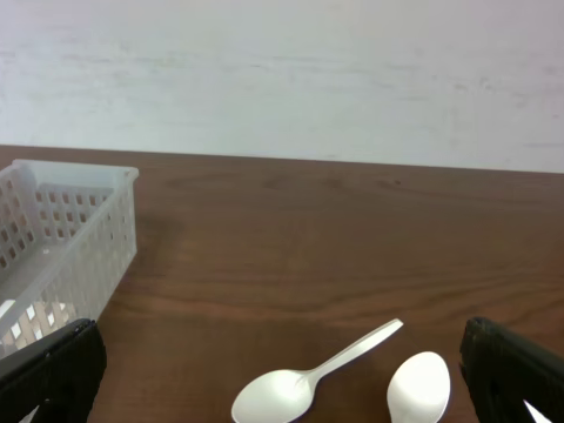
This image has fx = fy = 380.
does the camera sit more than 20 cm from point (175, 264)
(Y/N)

Y.

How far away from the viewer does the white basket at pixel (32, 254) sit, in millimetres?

About 374 mm.

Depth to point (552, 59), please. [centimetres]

About 54.6 cm.

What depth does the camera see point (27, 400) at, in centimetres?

About 6.8 cm.

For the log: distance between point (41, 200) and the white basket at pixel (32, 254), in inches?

About 2.2 in.

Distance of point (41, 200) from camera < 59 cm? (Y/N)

Y.

